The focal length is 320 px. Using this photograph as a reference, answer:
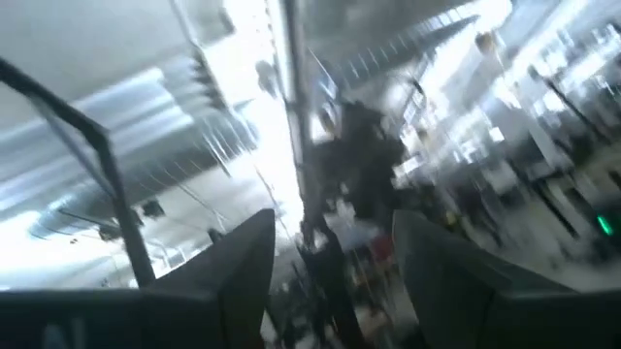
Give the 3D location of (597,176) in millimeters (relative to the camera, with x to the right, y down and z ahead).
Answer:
(2542, 17, 2758)

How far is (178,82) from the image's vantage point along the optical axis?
2.16 metres

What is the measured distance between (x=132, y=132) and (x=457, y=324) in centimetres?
259.1

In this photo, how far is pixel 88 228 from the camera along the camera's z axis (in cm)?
276.5

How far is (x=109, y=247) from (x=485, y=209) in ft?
14.91

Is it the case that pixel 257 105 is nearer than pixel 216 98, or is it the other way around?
pixel 216 98

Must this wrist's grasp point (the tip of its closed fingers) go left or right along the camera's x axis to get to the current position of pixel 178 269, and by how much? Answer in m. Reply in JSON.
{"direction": "left", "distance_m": 0.037}

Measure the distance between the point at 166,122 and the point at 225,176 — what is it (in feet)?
3.82

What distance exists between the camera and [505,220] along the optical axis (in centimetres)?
403.8

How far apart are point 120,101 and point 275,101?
1.13 meters

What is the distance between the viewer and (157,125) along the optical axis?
2327 mm

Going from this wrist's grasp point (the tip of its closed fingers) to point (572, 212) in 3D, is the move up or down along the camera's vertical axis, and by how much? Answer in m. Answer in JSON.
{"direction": "down", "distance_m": 0.339}

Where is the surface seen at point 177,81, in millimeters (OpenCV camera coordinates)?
(-897, -637, 2159)

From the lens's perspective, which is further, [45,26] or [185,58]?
[185,58]

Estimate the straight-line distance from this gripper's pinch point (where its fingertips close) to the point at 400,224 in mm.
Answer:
20

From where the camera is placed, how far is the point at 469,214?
14.369ft

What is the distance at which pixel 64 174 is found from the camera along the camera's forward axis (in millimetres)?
2254

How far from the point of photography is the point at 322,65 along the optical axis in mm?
2680

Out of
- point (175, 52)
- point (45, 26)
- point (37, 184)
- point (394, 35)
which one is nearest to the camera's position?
point (45, 26)

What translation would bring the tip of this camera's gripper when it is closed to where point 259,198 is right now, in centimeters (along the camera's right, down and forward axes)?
(-61.7, 27.2, 385.1)

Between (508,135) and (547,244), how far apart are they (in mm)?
1301

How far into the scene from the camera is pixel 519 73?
11.421 ft

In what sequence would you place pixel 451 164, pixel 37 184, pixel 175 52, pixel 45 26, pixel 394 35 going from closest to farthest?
pixel 45 26
pixel 175 52
pixel 37 184
pixel 394 35
pixel 451 164

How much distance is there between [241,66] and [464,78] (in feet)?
8.99

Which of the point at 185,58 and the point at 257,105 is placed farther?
the point at 257,105

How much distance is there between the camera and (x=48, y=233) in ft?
8.66

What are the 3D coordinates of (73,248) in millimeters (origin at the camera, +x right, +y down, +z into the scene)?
(-2241, 704, 2993)
